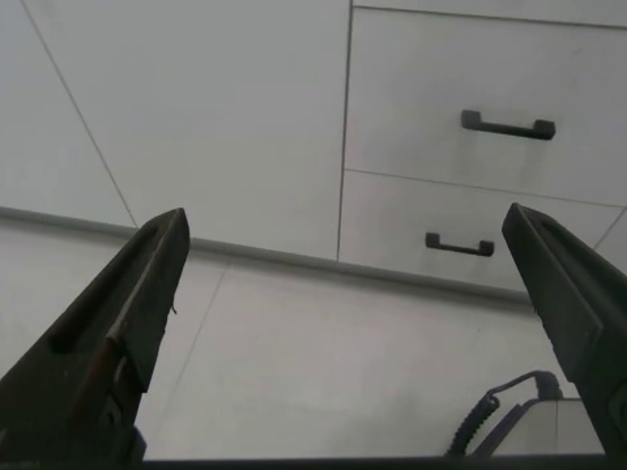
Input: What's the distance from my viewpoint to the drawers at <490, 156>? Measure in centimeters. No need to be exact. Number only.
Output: 55
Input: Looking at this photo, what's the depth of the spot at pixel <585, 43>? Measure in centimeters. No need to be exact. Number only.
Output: 43
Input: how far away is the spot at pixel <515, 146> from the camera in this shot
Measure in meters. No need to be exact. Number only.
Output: 0.53
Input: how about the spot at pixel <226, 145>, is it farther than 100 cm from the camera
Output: no
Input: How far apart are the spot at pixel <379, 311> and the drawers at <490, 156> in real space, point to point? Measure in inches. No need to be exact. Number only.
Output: 16
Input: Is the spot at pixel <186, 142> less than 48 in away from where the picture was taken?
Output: yes
